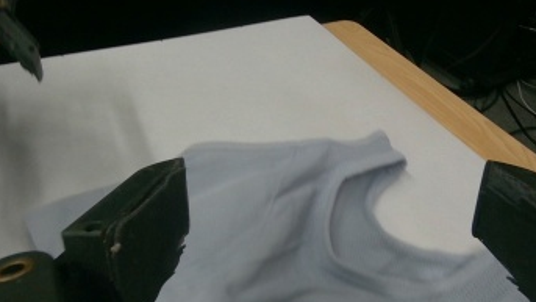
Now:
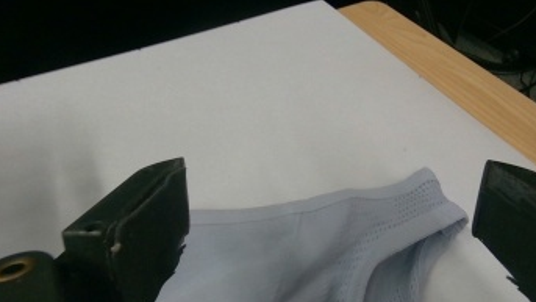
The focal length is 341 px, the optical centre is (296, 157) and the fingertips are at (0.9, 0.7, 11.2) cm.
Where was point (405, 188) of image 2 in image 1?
[365, 142]
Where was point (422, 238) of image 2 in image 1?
[373, 168]
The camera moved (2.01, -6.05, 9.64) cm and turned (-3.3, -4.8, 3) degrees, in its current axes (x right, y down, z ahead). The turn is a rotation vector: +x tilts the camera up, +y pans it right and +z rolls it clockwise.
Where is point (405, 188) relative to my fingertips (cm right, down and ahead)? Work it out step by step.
In image 1: (365, 142)
Lens distortion: small
With the camera's turn undone = (365, 142) rotated by (3.3, 4.8, -3) degrees = (394, 117)
Disparity in y = 117 - 188 = -71 px
Pixels from centre = 117 - 157 = -40 px
Depth = (focal length * move down - pixels from centre * move ahead) / disparity = (341 * (-6.05) - (-40) * 9.64) / (-71) = (-2063.05 - (-385.6)) / (-71) = -1677.45 / (-71) = 23.6 cm
Right of the camera = (x - centre x) * depth / focal length = (405 - 296) * 23.6 / 341 = 7.5 cm
Down from the camera = (y - centre y) * depth / focal length = (188 - 157) * 23.6 / 341 = 2.1 cm
Offset = (right, down, depth) - fingertips = (7.5, 2.1, 23.6) - (0.9, 0.7, 11.2) = (6.6, 1.4, 12.4) cm
Would closing now pinch that exact spot? no
